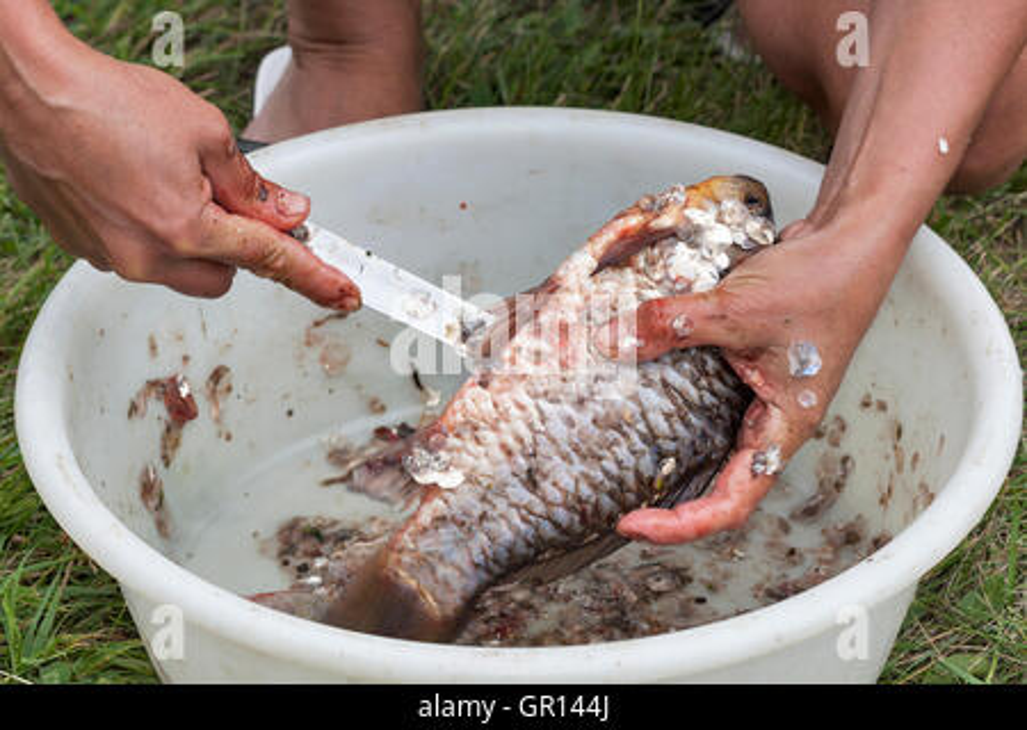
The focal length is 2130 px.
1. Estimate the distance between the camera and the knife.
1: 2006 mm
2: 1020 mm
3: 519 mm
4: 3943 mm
2: 1020 mm
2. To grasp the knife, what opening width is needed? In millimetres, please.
23 mm
